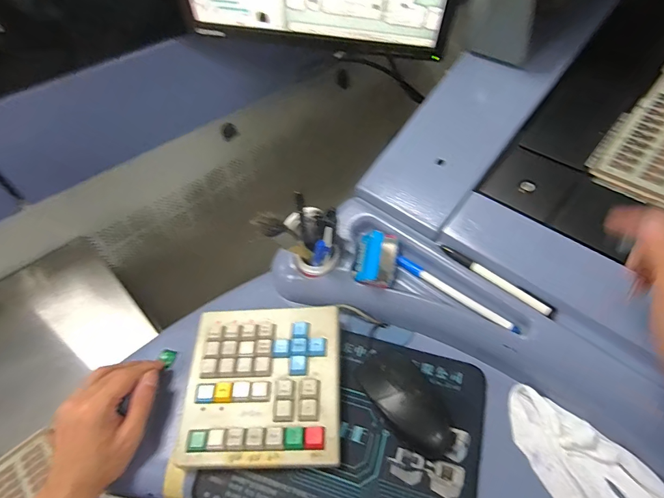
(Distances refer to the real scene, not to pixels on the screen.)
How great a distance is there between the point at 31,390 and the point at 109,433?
0.309m

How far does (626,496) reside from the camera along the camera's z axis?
13.02 inches

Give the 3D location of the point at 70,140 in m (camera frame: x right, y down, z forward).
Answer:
(-0.411, -0.171, 0.615)

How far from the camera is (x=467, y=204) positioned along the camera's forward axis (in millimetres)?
441

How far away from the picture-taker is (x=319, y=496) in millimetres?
355

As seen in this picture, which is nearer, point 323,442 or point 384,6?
point 323,442

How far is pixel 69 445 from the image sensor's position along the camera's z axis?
362mm

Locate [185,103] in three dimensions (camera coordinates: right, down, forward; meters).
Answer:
(-0.279, -0.276, 0.740)

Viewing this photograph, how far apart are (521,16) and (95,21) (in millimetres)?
1358

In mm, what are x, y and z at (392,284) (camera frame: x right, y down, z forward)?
(71, 41, 446)

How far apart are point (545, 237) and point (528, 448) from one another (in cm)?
20.5

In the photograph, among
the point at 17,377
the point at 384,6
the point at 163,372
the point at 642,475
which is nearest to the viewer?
the point at 642,475

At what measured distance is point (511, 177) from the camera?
1.440 ft

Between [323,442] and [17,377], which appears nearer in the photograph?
[323,442]

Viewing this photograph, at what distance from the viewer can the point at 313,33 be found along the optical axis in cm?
55.7

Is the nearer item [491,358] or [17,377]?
[491,358]

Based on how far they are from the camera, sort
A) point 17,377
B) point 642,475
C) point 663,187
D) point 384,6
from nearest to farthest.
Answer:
point 642,475
point 663,187
point 384,6
point 17,377

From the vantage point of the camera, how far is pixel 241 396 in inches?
15.43

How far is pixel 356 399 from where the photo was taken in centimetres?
39.9

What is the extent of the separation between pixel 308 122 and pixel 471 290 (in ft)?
2.352

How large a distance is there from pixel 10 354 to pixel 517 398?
0.706m

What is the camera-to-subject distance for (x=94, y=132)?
0.642m

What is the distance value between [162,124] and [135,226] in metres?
0.222
